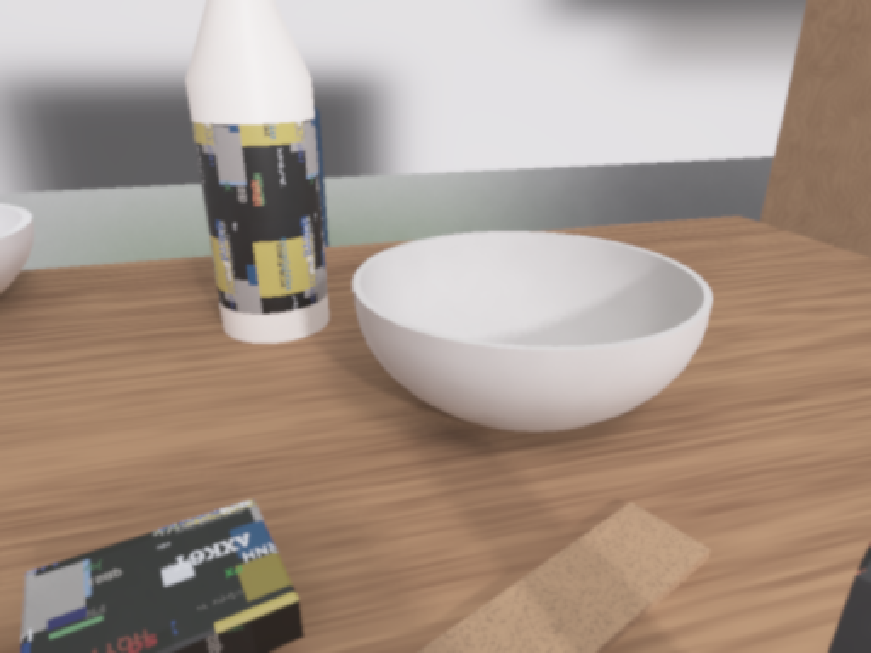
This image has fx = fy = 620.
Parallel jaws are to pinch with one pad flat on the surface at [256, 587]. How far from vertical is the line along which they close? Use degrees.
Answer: 0
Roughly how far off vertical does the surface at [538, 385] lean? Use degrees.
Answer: 11
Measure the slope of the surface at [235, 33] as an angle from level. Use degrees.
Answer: 67
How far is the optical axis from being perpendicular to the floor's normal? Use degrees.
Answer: 24
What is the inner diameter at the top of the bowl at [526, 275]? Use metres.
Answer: 0.128
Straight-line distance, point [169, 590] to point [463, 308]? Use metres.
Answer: 0.184
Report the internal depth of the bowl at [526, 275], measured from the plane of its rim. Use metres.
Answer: 0.047
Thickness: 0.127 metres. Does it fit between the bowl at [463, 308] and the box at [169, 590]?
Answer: no
